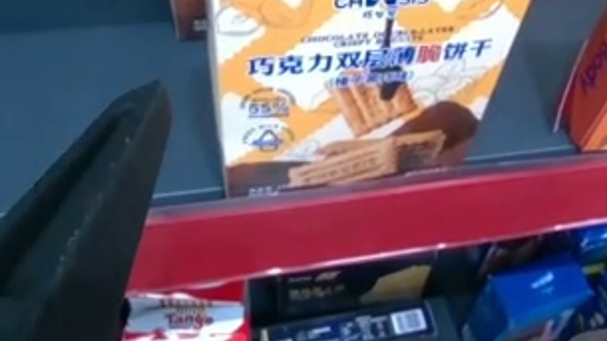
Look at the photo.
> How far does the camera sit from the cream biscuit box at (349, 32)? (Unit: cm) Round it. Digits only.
23
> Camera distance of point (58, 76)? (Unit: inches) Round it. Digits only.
14
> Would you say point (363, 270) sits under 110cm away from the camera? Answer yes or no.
Yes
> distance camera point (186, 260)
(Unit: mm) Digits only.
322
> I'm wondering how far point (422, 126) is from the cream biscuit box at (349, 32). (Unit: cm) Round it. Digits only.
7
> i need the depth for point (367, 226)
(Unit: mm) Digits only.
330
